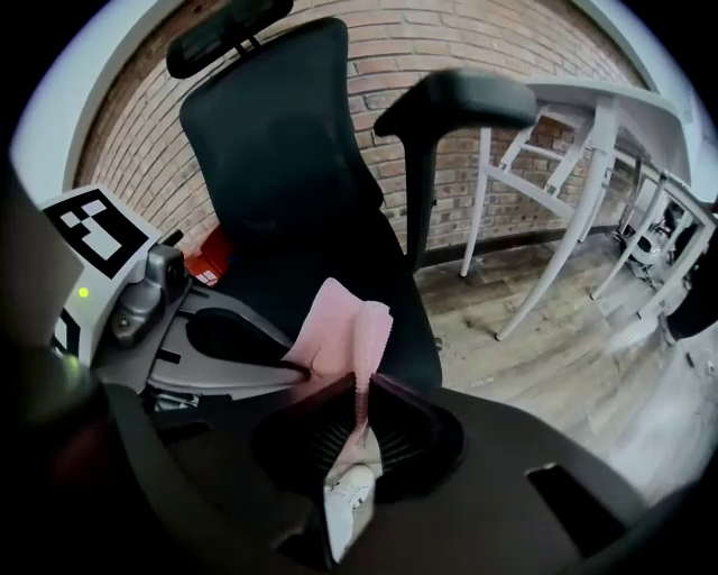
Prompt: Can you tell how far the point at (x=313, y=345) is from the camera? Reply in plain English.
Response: The point at (x=313, y=345) has a depth from the camera of 13 cm.

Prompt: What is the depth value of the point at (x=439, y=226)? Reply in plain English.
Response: The point at (x=439, y=226) appears at a camera distance of 73 cm.

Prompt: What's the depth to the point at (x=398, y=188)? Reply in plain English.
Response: The point at (x=398, y=188) appears at a camera distance of 60 cm.

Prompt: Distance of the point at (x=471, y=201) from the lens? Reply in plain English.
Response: The point at (x=471, y=201) appears at a camera distance of 64 cm.

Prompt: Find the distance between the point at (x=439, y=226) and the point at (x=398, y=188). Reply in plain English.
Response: Measured in 3D, the distance from the point at (x=439, y=226) to the point at (x=398, y=188) is 27 cm.

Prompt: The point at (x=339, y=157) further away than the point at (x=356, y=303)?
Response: Yep

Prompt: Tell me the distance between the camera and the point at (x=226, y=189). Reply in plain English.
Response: The depth of the point at (x=226, y=189) is 35 cm.

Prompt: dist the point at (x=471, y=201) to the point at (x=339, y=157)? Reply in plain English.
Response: The real-world distance between the point at (x=471, y=201) and the point at (x=339, y=157) is approximately 63 cm.

